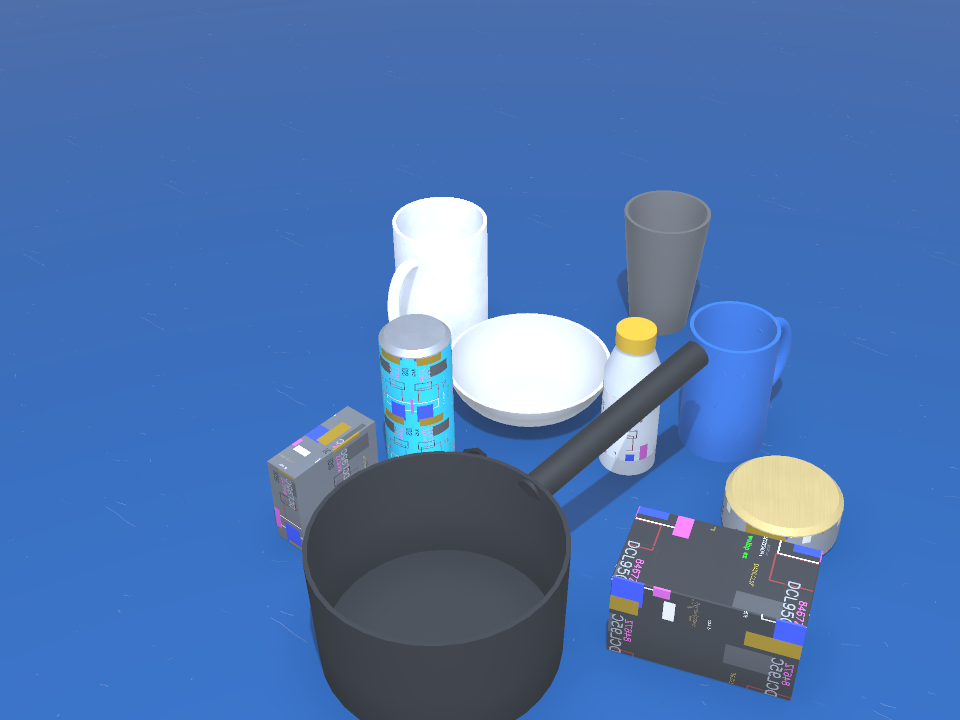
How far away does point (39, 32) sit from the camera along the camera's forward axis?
169.1 cm

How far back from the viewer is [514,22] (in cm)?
169.7

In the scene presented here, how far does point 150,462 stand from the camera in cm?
97.9

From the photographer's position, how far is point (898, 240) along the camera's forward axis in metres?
1.230

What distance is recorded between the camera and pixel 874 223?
49.49 inches

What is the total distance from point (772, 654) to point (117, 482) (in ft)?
1.686

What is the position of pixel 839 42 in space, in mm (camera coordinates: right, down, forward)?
(478, -422, 1627)

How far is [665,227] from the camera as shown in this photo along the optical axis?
110.4cm

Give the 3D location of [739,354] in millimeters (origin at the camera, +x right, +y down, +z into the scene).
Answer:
(192, -4, 905)

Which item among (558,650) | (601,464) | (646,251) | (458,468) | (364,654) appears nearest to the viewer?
(364,654)

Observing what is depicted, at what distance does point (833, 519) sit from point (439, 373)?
0.300 metres

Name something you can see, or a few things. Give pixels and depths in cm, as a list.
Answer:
- cup [664,255]: 104.6 cm
- mug [732,380]: 92.1 cm

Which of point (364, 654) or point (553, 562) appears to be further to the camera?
point (553, 562)

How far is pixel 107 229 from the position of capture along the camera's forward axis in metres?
1.268

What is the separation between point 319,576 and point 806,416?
438 millimetres

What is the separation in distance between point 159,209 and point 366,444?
20.51 inches

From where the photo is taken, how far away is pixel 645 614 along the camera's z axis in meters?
0.789
